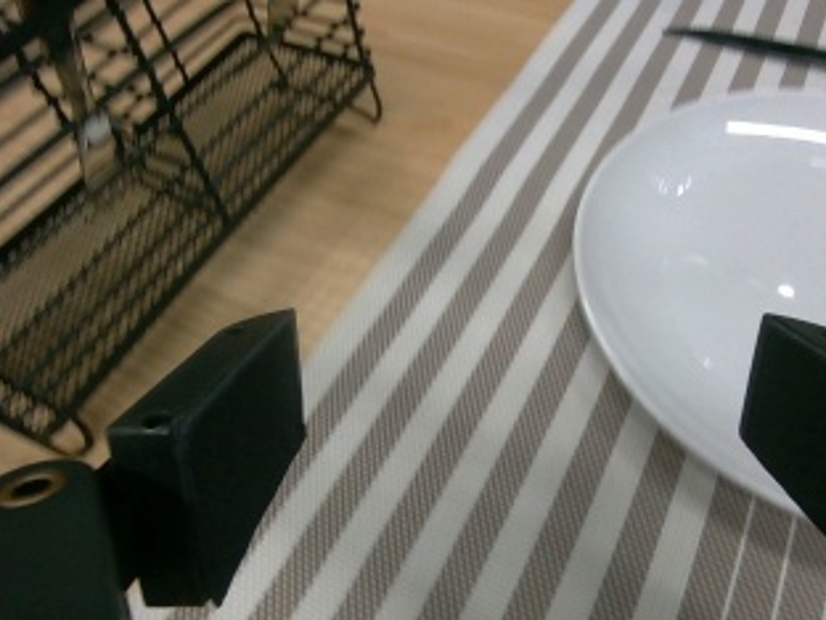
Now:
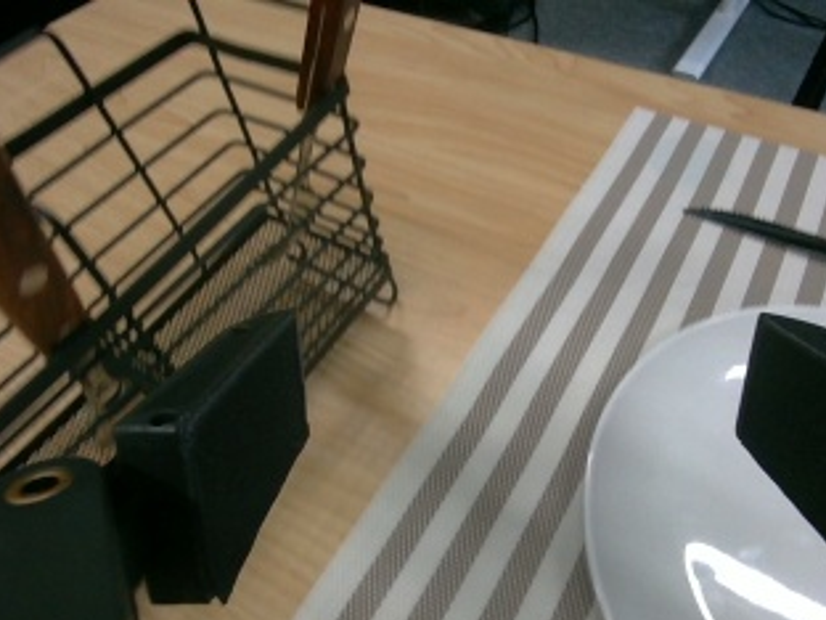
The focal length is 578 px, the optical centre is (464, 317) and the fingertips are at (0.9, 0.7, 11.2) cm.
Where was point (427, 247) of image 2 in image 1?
[409, 74]
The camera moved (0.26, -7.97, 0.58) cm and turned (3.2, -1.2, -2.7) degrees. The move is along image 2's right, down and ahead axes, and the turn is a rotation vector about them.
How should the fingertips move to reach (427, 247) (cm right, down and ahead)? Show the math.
Same point in image 1: (409, 74)
Lens distortion: small
With the camera's turn undone = (409, 74) rotated by (-3.2, 1.2, 2.7) degrees = (433, 110)
Disparity in y = 110 - 247 = -137 px
Pixels from centre = 110 - 317 = -207 px
Depth = (focal length * move down - pixels from centre * move ahead) / disparity = (578 * (-7.97) - (-207) * 0.58) / (-137) = (-4606.66 - (-120.06)) / (-137) = -4486.6 / (-137) = 32.7 cm
Right of the camera = (x - centre x) * depth / focal length = (427 - 464) * 32.7 / 578 = -2.1 cm
Down from the camera = (y - centre y) * depth / focal length = (247 - 317) * 32.7 / 578 = -4.0 cm
From the fingertips = (right, down, depth) - fingertips = (-2.1, -4.0, 32.7) - (0.9, 0.7, 11.2) = (-3.0, -4.7, 21.5) cm
Between the fingers? no
